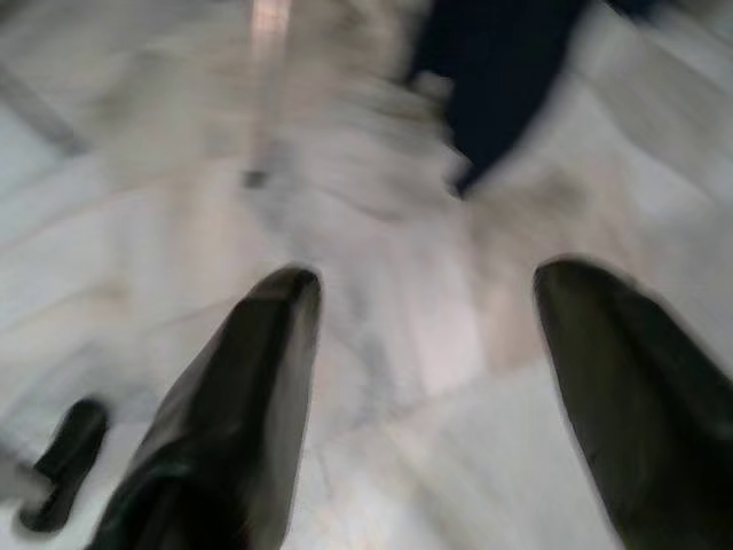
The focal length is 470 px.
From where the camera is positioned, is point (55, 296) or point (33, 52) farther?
point (33, 52)

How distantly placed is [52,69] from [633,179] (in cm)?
118.8

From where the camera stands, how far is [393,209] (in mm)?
867

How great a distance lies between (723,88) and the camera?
97.3cm

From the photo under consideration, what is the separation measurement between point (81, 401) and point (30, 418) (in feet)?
0.248

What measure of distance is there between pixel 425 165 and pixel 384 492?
580 millimetres

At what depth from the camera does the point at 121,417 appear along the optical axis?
28.22 inches

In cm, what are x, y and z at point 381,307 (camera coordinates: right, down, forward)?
(2.7, 6.3, 80.2)

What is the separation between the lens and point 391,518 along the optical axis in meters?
0.681

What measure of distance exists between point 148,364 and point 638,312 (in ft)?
2.663

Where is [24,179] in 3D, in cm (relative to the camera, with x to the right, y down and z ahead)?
(-64.7, -17.4, 87.5)

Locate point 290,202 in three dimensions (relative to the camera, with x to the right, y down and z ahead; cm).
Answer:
(-14.2, -12.8, 86.6)

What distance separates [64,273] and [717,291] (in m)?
1.175

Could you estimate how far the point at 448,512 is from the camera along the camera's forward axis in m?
0.687

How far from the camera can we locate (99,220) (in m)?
0.854

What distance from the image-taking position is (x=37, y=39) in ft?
3.179

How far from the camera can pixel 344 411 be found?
2.395ft

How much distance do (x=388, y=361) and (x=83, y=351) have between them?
51.1 centimetres

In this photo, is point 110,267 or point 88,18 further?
point 88,18

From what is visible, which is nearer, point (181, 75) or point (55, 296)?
point (55, 296)

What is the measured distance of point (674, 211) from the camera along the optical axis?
876 millimetres
